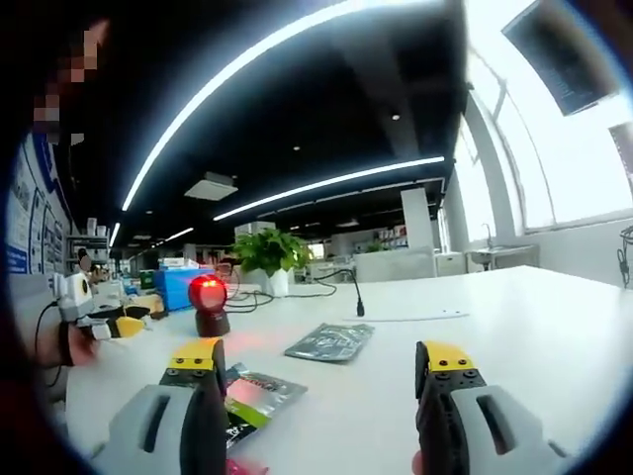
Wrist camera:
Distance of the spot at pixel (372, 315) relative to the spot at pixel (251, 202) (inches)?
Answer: Around 190.2 in, point to point.
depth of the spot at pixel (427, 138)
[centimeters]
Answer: 295.6 cm.
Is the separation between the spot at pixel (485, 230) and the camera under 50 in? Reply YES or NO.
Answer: NO
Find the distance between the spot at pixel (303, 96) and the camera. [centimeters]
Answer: About 206.8 cm.
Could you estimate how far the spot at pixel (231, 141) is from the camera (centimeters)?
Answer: The depth is 266.6 cm.
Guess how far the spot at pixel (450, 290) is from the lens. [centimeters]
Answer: The depth is 57.8 cm.
